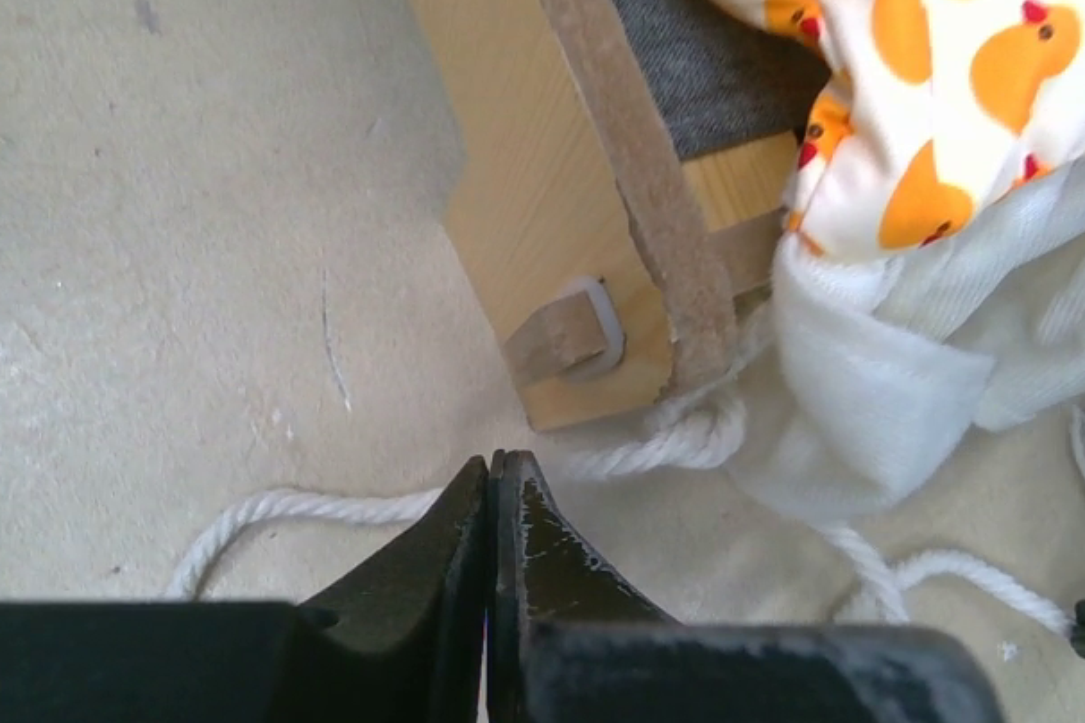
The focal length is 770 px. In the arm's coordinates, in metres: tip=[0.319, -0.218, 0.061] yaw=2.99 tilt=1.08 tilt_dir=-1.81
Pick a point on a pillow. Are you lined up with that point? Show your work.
Pillow: pixel (1030, 29)
Where the gripper would land, going straight down: (477, 477)
Offset right in the image: about 0.056 m
Offset up in the image: about 0.050 m
Image right, in the arm's axes = (cos(yaw), sin(yaw)) = (cos(2.99), sin(2.99)) = (-0.989, 0.151)
Image up, in the arm's axes = (-sin(yaw), cos(yaw)) = (-0.151, -0.989)
Move = offset right * image right + offset up * image up = 0.056 * (-0.989, 0.151) + 0.050 * (-0.151, -0.989) = (-0.063, -0.041) m
Goal = tip + move = (0.319, -0.218) + (-0.063, -0.041) = (0.256, -0.259) m
Distance to move = sqrt((-0.063)^2 + (-0.041)^2) = 0.075 m
Lined up (within 0.02 m)? 0.075 >= 0.02, so no
